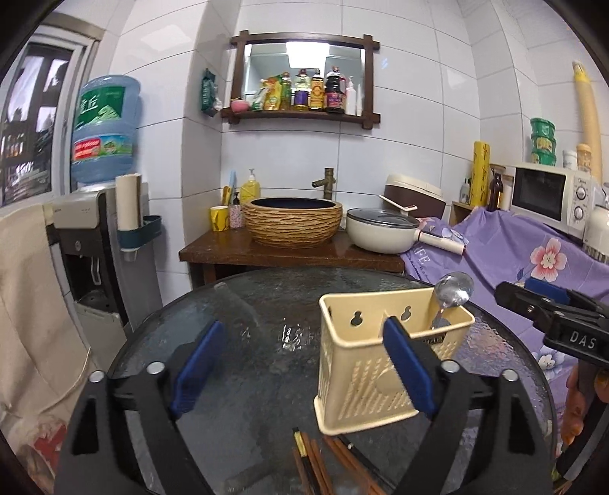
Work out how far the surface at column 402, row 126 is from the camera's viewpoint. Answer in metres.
0.994
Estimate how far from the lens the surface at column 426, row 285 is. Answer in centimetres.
58.3
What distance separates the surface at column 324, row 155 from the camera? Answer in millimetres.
1061
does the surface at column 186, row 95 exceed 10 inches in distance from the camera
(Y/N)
Y.
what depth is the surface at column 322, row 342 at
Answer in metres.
0.210
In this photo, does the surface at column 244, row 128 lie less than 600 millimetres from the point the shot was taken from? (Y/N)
N.
